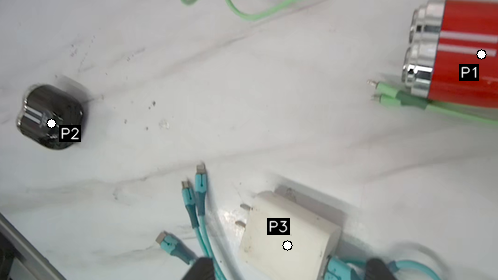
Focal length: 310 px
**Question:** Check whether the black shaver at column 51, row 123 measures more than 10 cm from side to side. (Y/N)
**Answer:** N

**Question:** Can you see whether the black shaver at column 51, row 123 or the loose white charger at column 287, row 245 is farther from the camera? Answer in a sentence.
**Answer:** I'd go with the black shaver.

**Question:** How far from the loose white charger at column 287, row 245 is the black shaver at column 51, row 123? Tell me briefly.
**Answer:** Looks like 28.0 cm.

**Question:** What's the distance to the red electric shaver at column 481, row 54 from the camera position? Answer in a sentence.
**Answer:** It's roughly 17.1 cm from the lens.

